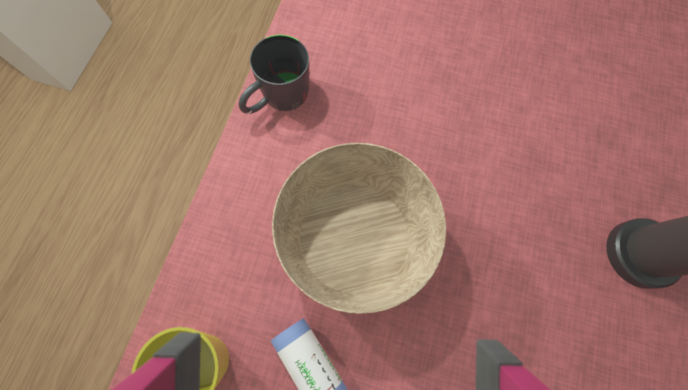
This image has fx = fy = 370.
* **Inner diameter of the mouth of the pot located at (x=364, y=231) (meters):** 0.185
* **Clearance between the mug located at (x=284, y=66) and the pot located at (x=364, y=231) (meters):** 0.108
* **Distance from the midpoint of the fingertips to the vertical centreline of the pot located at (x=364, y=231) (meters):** 0.117
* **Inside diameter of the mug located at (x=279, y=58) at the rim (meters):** 0.073
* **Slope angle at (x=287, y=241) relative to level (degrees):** 73
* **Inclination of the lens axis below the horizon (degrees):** 72
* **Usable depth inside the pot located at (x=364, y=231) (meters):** 0.085
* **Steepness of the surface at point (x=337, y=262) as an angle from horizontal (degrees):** 0
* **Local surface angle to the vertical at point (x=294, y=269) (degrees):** 14
